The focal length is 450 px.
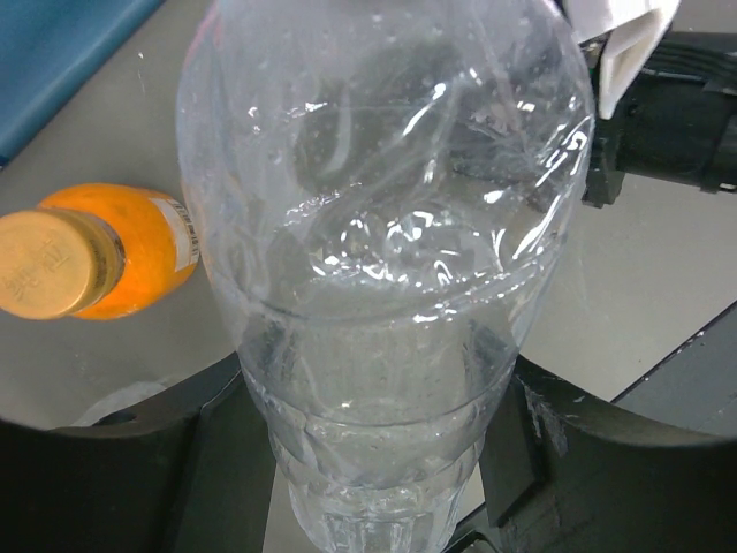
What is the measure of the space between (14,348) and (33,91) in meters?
0.149

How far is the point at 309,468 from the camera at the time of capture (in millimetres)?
107

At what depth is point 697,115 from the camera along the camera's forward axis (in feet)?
0.528

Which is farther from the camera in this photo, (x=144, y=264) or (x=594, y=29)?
(x=144, y=264)

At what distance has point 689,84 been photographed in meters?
0.161

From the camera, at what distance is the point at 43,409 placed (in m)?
0.274

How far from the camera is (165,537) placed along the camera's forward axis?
2.67 inches

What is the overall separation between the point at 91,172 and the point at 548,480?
283 millimetres

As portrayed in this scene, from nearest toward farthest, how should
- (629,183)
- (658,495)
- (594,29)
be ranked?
(658,495) → (594,29) → (629,183)

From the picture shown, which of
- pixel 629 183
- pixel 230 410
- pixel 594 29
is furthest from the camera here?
pixel 629 183

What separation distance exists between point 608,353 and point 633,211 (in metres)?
0.106

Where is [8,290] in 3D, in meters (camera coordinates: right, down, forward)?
(-0.128, 0.005, 0.155)

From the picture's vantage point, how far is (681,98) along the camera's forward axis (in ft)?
0.531

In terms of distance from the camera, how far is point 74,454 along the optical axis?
1.86 inches

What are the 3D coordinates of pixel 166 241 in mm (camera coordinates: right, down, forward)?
(-96, -17, 208)

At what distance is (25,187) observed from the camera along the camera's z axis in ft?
0.836

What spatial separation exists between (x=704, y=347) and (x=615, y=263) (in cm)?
10.6

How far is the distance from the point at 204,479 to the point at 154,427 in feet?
0.056

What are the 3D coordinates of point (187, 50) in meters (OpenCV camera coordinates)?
(-0.109, -0.132, 0.259)

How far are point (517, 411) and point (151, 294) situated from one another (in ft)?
0.576

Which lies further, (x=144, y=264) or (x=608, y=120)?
(x=144, y=264)

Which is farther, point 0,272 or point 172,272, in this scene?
point 172,272

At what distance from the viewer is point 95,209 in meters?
0.184
